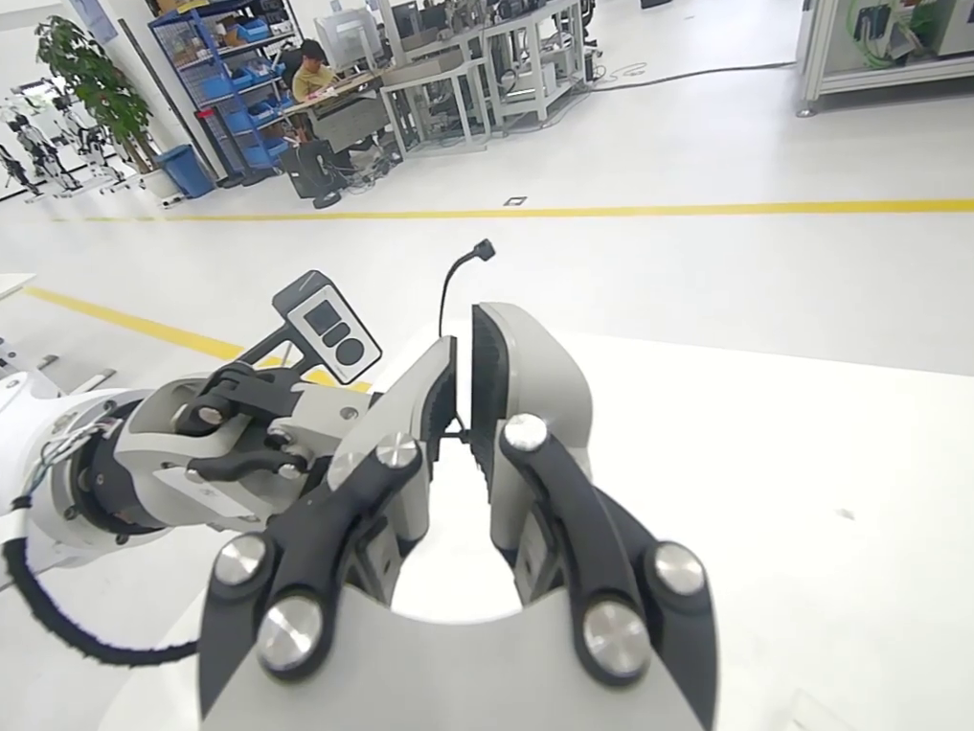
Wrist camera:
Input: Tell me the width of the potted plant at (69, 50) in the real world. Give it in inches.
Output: ~20.1in
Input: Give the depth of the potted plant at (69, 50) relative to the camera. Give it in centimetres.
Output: ~416.0cm
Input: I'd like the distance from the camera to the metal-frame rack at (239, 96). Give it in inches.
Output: ~177.4in
